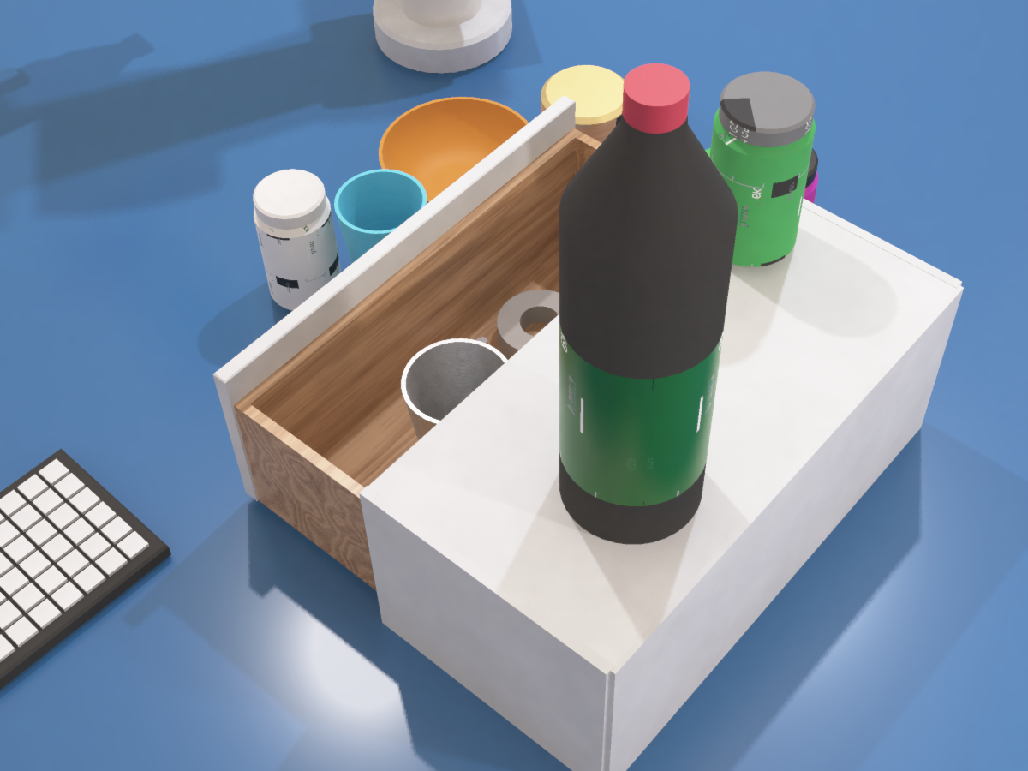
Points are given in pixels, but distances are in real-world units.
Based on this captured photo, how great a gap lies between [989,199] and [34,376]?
31.95 inches

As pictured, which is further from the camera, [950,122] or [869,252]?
[950,122]

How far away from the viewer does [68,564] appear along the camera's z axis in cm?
105.3

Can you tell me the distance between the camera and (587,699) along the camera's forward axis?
34.43 inches

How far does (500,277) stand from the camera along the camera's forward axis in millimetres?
1192

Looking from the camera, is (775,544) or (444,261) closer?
(775,544)

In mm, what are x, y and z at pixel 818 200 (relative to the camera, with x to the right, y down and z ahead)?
(263, -160, 1291)

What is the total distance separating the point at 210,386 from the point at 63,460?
127 millimetres

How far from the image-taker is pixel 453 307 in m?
1.157

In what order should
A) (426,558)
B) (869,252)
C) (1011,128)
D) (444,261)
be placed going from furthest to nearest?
(1011,128)
(444,261)
(869,252)
(426,558)

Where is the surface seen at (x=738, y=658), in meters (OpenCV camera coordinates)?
(0.152, 0.185, 1.013)

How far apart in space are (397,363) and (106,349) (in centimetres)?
24.9

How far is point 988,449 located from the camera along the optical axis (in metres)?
1.119

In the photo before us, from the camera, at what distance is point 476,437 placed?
94.2 centimetres

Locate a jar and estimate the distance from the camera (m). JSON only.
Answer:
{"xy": [764, 160], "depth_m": 0.946}

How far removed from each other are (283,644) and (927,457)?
0.492 meters

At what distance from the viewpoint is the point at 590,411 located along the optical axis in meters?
0.805

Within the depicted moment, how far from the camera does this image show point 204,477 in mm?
1119
